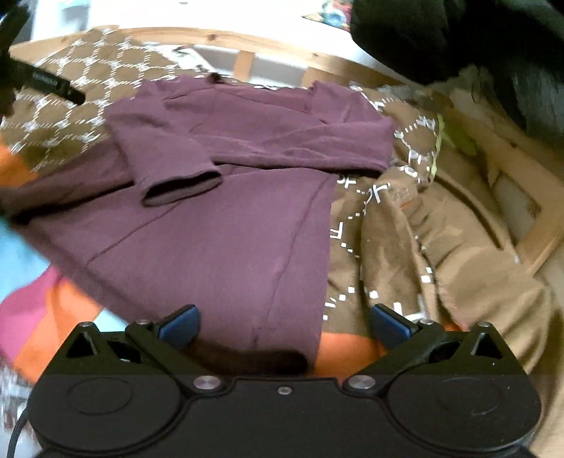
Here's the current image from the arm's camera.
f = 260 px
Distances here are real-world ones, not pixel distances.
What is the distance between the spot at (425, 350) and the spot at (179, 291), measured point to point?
5.8 inches.
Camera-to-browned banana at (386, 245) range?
I don't see the browned banana anywhere in the frame.
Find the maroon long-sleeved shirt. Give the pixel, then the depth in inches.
(246, 218), 9.1 inches
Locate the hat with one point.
I can't find the hat in this picture.
